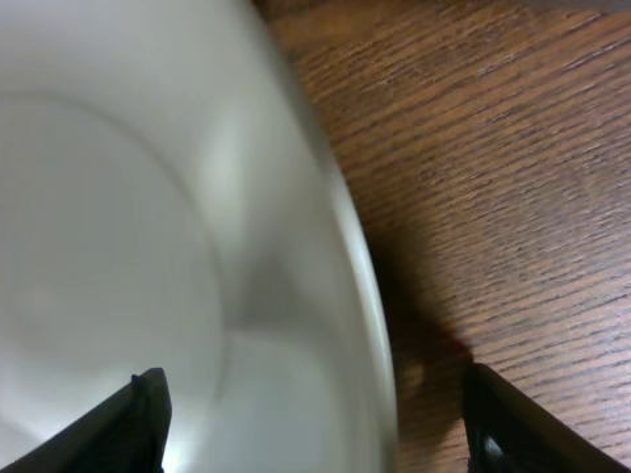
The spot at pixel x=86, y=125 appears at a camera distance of 4.0 inches.
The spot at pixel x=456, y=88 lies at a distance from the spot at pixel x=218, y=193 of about 2.2 inches.
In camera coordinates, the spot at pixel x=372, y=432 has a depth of 4.0 inches.
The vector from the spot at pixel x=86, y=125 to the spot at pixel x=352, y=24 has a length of 2.6 inches.
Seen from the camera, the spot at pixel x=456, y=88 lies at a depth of 3.5 inches.
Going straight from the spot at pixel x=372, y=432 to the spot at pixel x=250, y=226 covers 2.2 inches.
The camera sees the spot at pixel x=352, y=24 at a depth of 3.6 inches.
